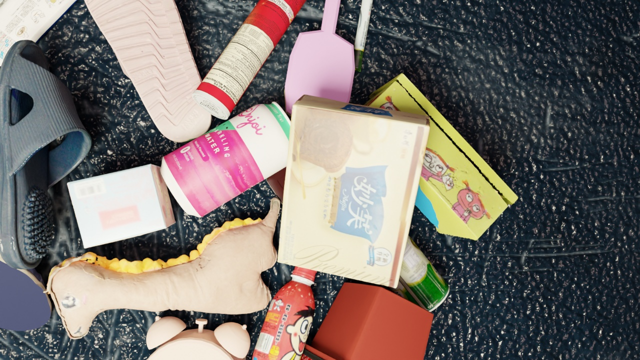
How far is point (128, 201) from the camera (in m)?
0.519
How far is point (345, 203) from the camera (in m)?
0.523
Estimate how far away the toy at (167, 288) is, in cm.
56.4
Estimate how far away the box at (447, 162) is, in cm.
61.5
